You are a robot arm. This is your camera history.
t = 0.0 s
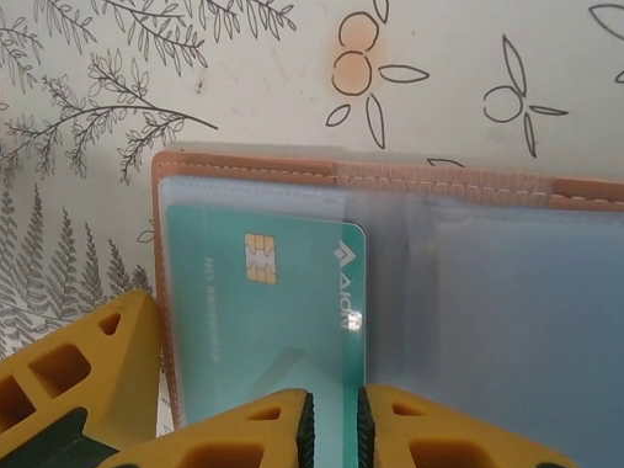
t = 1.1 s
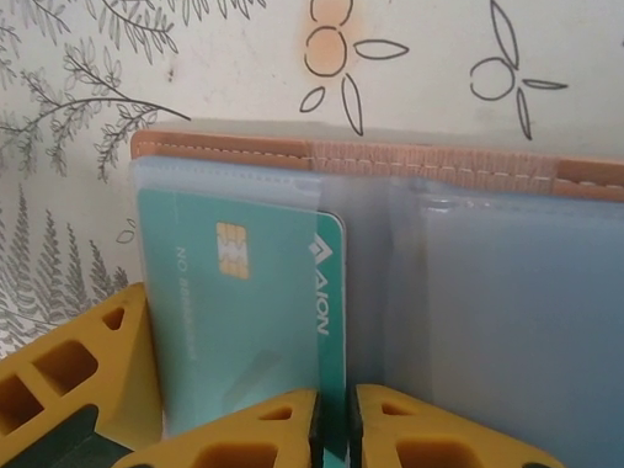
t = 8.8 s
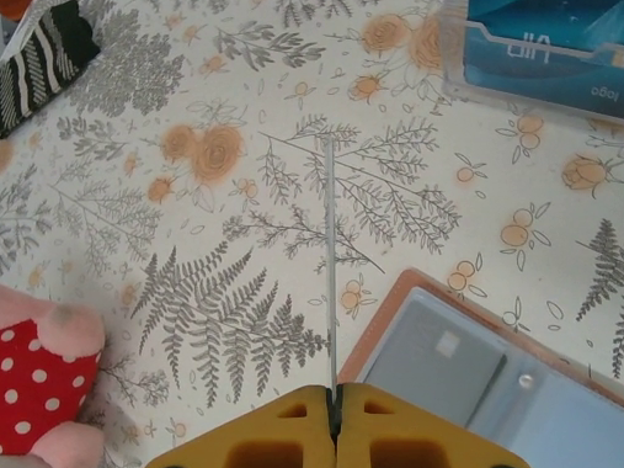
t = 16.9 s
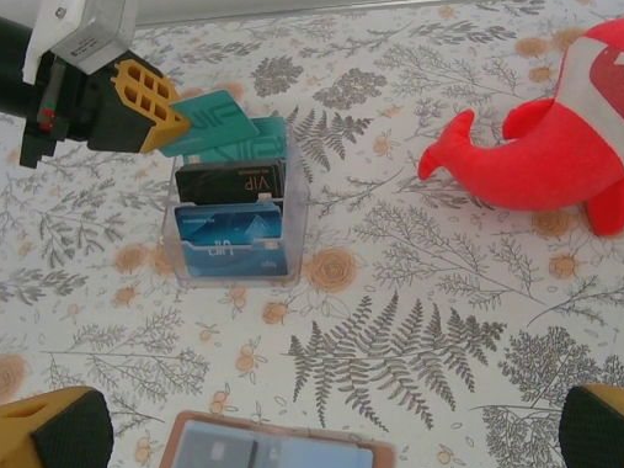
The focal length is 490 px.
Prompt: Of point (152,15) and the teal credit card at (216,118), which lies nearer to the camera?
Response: the teal credit card at (216,118)

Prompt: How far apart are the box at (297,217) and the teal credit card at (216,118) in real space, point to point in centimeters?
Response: 10.1 centimetres

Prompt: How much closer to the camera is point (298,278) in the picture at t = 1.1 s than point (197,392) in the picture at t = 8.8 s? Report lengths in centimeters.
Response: 22.2 centimetres

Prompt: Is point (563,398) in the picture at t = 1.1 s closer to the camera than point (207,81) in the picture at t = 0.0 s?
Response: yes

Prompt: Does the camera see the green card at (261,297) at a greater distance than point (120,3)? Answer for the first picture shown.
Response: no

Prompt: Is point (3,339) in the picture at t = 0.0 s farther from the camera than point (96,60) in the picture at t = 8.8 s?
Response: no

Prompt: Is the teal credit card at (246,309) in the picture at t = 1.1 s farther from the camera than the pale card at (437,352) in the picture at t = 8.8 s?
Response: no

